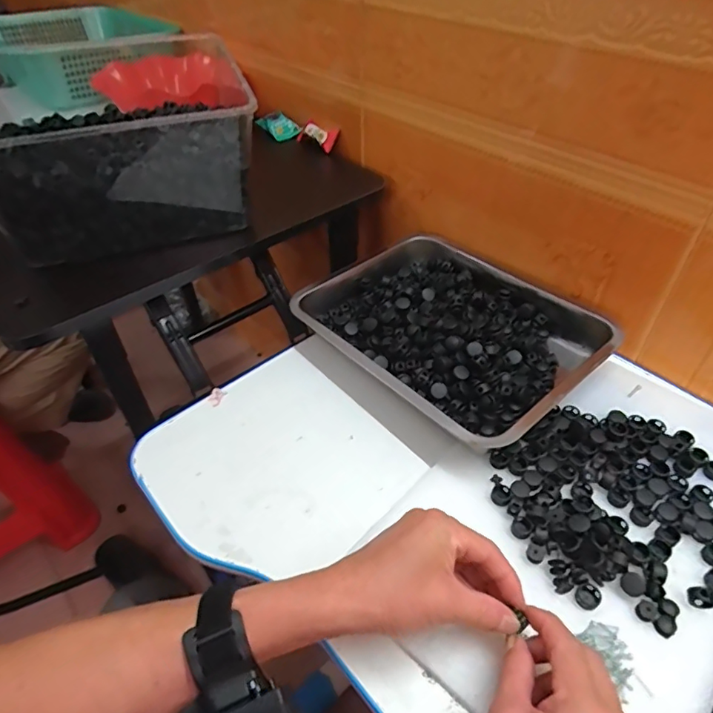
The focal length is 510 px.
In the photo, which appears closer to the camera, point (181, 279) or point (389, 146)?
point (181, 279)

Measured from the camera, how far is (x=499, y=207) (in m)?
0.62

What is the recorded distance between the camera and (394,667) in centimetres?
36.3

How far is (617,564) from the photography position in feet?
1.30

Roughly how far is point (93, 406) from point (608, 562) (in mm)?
1427

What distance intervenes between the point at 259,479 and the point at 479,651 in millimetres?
237

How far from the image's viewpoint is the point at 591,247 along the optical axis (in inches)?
21.60

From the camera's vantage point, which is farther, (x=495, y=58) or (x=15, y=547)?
(x=15, y=547)

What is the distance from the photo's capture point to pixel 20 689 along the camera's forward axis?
0.28 m

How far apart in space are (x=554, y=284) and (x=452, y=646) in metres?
0.41

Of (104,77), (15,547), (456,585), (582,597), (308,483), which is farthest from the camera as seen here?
(15,547)

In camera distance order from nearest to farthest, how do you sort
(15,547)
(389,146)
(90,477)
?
(389,146) < (15,547) < (90,477)

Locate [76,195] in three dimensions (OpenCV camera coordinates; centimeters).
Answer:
(-29.4, -16.9, 53.5)

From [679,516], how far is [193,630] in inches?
15.25

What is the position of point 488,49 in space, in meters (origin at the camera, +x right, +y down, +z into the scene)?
(0.138, -0.322, 0.534)

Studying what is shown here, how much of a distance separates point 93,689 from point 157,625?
0.04m

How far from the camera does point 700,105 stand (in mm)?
419

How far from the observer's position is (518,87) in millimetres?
524

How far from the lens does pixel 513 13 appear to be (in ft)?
1.61

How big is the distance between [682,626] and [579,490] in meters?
0.12

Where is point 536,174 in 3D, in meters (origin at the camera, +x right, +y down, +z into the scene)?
(0.195, -0.197, 0.552)

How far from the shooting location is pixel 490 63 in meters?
0.54
